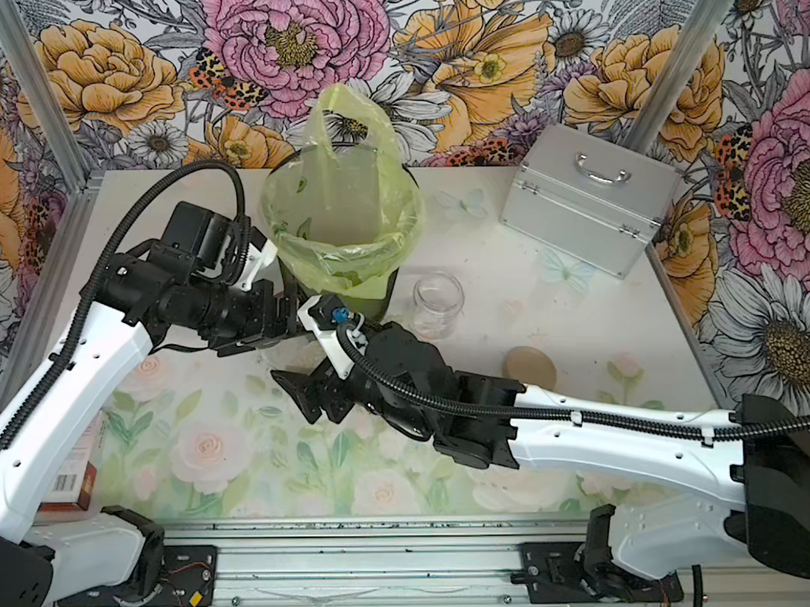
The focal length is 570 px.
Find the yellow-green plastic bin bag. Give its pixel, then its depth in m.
(344, 210), 0.987 m
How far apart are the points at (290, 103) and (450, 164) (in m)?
0.390
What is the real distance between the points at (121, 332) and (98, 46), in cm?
73.6
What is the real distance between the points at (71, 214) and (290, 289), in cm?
78.5
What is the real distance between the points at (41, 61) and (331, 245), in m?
0.696
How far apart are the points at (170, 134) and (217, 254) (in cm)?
66.5
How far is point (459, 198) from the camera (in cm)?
120.1
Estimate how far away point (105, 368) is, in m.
0.468
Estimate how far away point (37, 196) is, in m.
1.120
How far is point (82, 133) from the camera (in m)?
1.201
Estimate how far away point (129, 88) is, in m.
1.114
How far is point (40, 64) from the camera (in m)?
1.062
